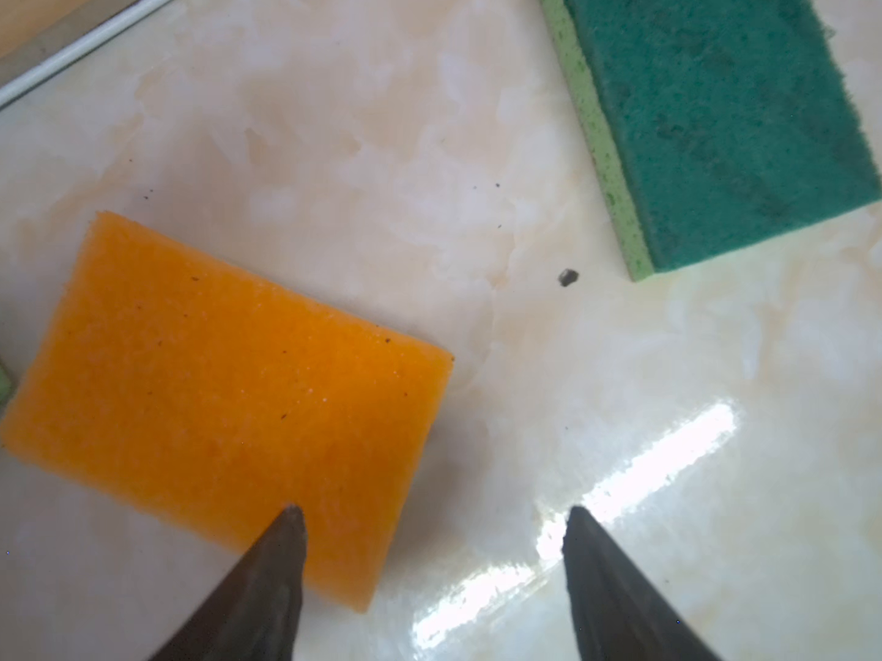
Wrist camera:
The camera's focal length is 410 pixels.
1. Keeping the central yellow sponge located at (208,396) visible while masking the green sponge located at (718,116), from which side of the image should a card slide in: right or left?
right
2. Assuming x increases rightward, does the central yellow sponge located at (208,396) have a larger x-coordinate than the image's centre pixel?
no
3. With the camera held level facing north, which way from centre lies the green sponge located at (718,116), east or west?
east
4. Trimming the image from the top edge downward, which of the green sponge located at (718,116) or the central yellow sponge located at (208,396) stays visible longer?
the central yellow sponge
